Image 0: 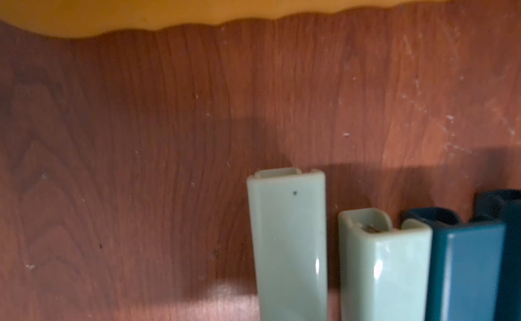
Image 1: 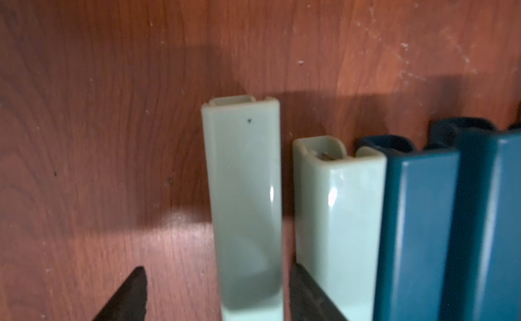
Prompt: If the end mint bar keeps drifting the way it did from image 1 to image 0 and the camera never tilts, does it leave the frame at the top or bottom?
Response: bottom

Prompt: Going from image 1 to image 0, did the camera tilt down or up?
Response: up

